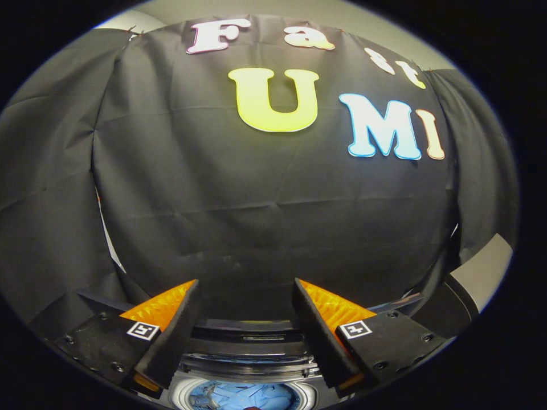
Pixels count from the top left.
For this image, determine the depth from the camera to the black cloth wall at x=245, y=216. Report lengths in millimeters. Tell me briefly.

Roughly 609 millimeters from the viewpoint.

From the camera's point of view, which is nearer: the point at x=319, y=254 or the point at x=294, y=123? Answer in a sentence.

The point at x=294, y=123 is closer to the camera.

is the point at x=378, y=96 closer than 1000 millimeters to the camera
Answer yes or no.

Yes

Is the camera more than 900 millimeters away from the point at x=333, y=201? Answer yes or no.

No

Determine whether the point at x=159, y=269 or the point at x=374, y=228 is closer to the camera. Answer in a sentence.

The closer one is the point at x=159, y=269.

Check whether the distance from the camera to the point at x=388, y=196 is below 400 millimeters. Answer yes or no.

No

